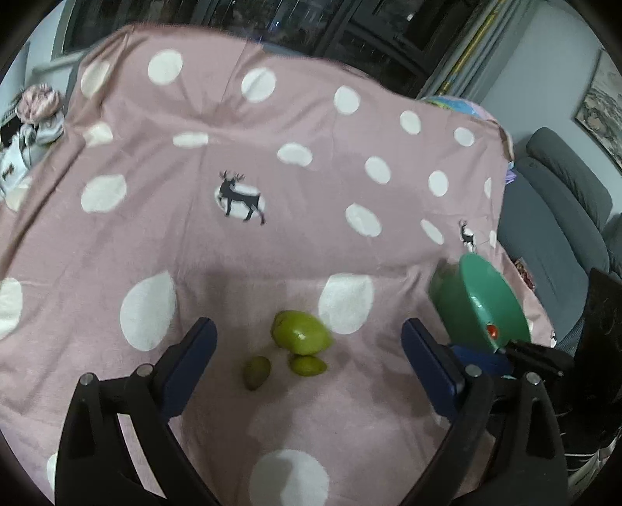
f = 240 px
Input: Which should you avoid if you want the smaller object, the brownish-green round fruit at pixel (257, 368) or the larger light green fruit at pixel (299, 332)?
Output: the larger light green fruit
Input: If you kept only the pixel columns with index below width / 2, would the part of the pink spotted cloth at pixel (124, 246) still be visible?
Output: yes
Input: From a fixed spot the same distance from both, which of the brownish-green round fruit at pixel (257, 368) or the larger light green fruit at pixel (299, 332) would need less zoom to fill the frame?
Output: the larger light green fruit
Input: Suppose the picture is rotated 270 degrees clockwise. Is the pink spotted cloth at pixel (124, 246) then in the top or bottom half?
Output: bottom
